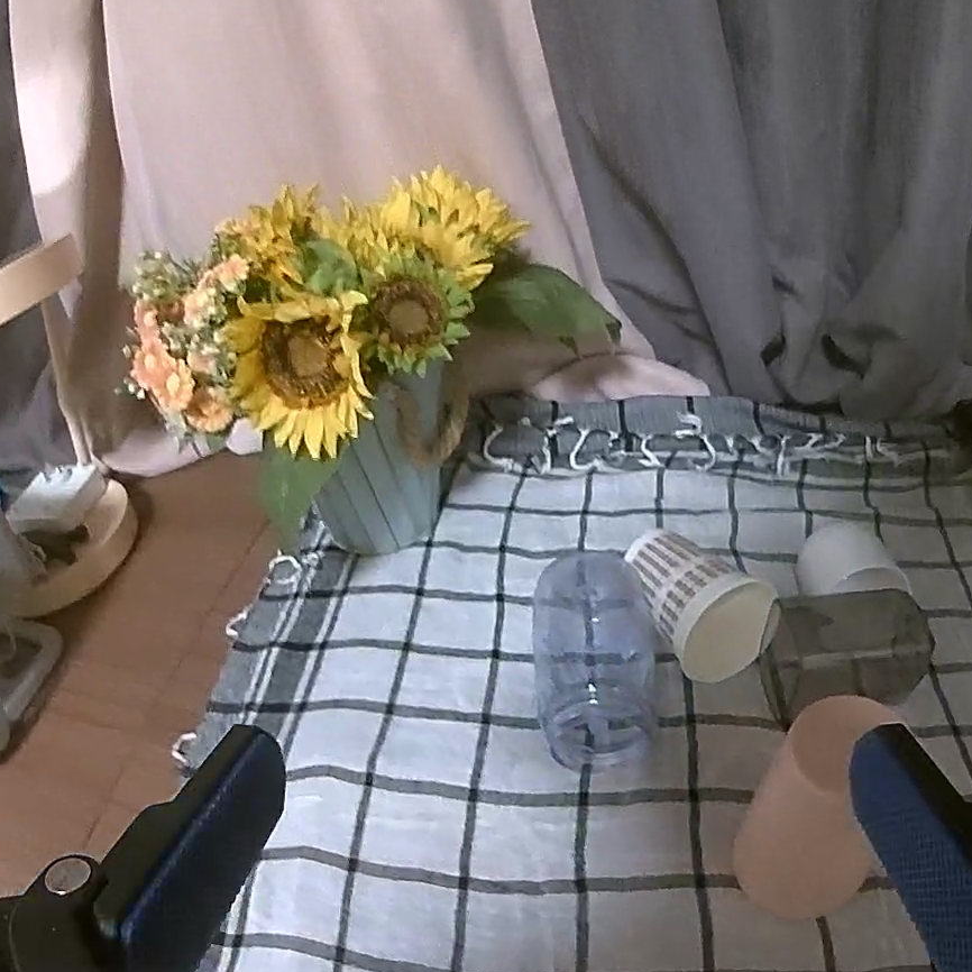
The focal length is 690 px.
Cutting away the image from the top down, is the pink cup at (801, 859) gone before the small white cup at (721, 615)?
No
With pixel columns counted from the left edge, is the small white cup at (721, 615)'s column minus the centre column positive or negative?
Positive
